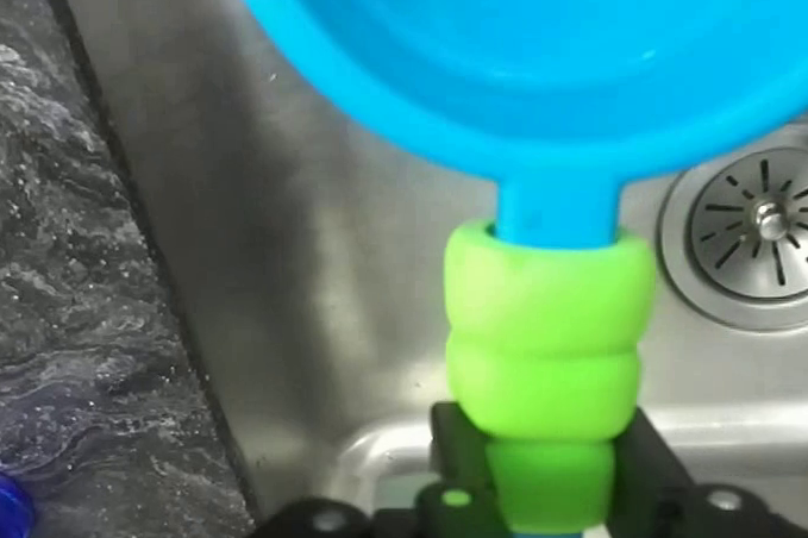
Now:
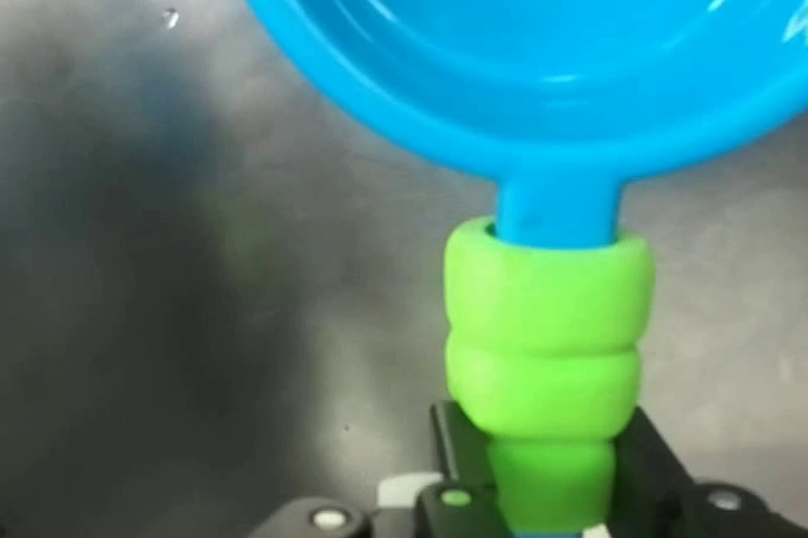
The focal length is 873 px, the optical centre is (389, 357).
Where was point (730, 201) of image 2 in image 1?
hidden
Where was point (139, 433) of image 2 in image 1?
[236, 296]
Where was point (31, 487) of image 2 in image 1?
[200, 315]
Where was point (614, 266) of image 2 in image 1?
moved
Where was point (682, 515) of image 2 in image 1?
on the gripper
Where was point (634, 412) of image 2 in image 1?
on the gripper
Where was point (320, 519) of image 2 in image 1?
on the gripper
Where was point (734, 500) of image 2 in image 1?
on the gripper
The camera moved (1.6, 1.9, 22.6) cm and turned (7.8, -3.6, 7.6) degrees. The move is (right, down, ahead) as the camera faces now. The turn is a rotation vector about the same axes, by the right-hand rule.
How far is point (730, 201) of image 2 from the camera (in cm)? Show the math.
In image 1: hidden, so can't triangulate
Depth ≈ 24.4 cm
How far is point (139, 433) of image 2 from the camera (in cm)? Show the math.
In image 1: (236, 296)
Lens distortion: small
Without the rotation = (236, 296) rotated by (-7.8, 3.6, -7.6) degrees = (293, 432)
Disparity in x = 293 - 139 = 154 px
Pixels from centre = 293 - 389 = -96 px
Depth = (focal length * move right - pixels from centre * move ahead) / disparity = (873 * 1.6 - (-96) * 22.6) / 154 = (1396.8 - (-2169.6)) / 154 = 3566.4 / 154 = 23.2 cm
